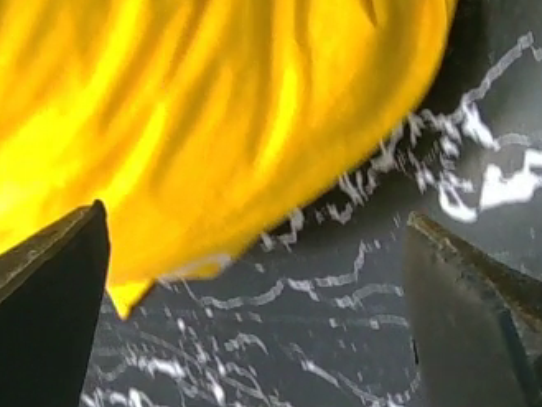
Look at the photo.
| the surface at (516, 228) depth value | 0.295 meters |
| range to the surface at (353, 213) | 0.359 meters |
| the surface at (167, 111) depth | 0.235 meters |
